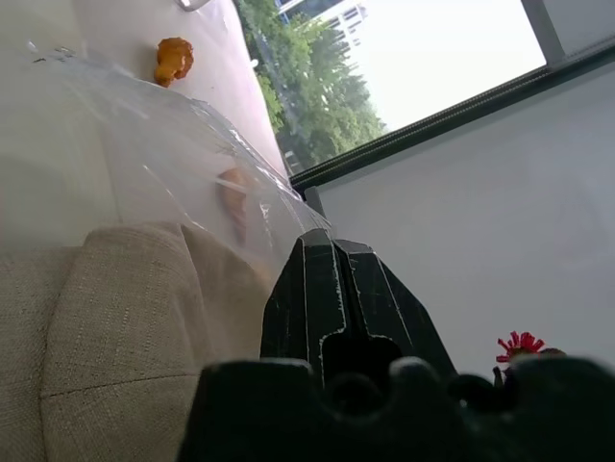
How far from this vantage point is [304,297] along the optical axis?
71 millimetres

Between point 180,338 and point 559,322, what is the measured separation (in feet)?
2.13

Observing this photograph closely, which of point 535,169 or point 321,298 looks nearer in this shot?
point 321,298

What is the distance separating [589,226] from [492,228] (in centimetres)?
14.6

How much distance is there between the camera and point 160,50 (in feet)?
1.09

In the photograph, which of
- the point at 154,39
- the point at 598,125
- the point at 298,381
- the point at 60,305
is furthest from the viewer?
the point at 598,125

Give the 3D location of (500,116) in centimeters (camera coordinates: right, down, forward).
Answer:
(35.6, -20.7, 68.8)

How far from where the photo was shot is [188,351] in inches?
5.70

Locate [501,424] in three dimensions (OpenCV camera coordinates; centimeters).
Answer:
(2.5, 2.5, 4.9)

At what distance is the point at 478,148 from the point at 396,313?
711 mm

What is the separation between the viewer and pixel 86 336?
12.3 cm

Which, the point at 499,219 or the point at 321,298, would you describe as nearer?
the point at 321,298

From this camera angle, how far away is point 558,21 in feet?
2.16

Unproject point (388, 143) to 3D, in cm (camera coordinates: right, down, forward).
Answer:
(16.1, -16.6, 72.5)

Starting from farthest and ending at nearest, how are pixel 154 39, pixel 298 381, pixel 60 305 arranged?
pixel 154 39
pixel 60 305
pixel 298 381

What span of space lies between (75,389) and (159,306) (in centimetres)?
4.0

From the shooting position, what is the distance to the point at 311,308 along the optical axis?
0.07 metres

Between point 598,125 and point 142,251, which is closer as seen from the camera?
point 142,251

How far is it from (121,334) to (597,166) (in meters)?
0.76

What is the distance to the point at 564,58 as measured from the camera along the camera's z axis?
0.65 metres

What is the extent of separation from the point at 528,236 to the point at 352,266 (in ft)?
2.20

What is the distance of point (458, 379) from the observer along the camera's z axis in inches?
2.39

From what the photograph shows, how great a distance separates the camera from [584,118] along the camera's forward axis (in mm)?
647
